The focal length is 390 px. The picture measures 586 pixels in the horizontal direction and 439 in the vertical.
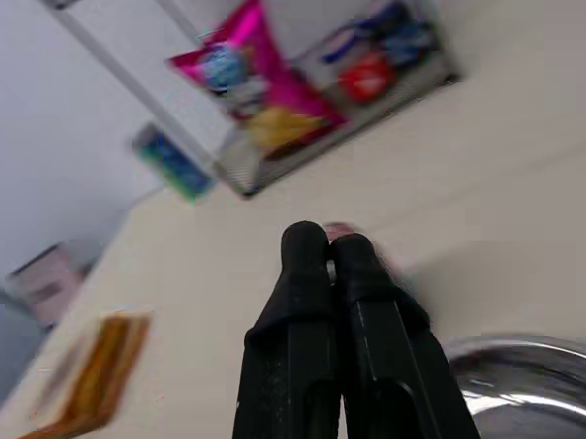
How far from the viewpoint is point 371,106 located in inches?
19.03

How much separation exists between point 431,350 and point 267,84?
42.0 cm

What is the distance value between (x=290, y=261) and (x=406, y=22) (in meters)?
0.45

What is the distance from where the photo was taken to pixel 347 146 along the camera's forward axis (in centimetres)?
46.3

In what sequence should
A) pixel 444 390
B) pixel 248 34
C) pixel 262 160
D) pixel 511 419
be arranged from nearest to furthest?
pixel 444 390
pixel 511 419
pixel 248 34
pixel 262 160

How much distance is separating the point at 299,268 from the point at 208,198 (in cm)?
59.1

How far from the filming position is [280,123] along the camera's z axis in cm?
47.6

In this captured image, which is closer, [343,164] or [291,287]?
[291,287]

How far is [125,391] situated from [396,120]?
0.42 meters

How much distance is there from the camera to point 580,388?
15.6cm

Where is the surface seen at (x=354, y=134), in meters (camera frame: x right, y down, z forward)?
(0.073, -0.101, 0.467)

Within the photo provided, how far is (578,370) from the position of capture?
0.515 feet

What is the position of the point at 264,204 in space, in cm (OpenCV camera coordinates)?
(-3.7, -1.9, 50.2)

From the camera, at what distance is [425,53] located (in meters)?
0.46

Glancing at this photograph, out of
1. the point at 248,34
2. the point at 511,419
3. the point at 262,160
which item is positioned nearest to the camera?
the point at 511,419

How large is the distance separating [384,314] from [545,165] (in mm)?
256

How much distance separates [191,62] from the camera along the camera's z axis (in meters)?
0.45

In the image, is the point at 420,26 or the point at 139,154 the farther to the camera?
the point at 139,154

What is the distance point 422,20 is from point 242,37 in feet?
0.71

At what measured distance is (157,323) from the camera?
47.8 cm

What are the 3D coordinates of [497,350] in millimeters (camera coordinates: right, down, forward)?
(96, 62, 183)

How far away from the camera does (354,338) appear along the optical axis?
0.206 ft
